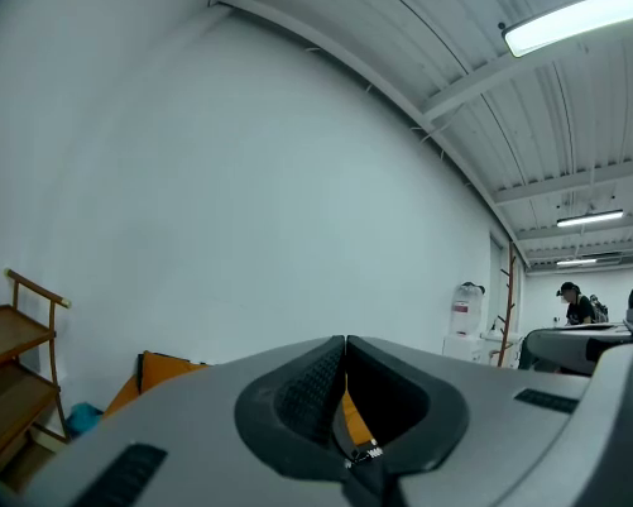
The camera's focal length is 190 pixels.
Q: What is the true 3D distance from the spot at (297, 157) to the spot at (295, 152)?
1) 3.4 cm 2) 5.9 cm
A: 1
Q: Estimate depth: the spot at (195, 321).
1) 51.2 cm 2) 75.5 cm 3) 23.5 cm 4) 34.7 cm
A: 2
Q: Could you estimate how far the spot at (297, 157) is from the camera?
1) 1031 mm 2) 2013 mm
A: 1
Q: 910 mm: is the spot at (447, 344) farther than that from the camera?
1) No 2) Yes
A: 2
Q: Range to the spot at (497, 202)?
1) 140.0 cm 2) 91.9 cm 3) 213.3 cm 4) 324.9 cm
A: 3
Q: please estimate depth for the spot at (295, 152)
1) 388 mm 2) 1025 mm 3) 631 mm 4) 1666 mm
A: 2
